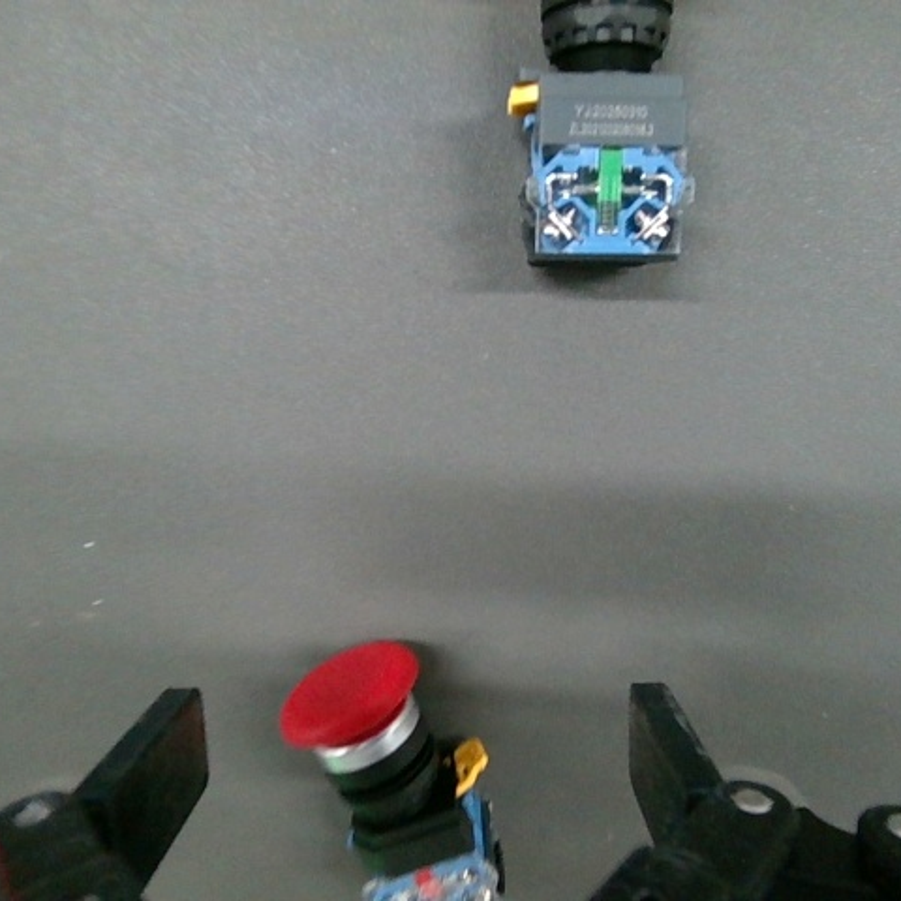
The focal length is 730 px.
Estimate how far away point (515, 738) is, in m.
0.21
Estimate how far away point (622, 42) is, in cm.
15.6
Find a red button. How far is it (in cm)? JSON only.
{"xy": [351, 701], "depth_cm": 18.8}
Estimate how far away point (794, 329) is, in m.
0.19
